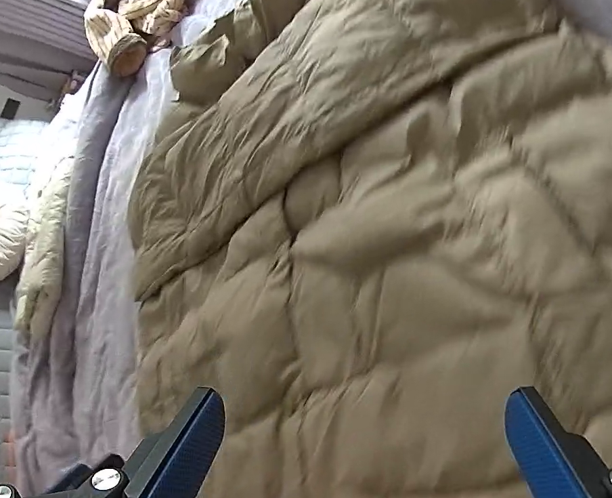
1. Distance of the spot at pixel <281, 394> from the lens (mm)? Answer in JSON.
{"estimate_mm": 264}
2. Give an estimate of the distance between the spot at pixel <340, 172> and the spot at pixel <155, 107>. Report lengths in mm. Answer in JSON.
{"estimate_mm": 550}
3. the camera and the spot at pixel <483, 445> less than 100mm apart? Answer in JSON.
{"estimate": false}
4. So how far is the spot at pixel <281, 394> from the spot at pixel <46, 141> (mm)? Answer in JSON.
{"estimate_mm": 1710}
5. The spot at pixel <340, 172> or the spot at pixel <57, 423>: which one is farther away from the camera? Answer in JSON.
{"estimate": "spot at pixel <57, 423>"}
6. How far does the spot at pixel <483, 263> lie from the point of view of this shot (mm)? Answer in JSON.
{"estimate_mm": 185}
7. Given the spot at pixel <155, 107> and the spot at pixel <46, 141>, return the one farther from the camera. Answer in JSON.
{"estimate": "spot at pixel <46, 141>"}
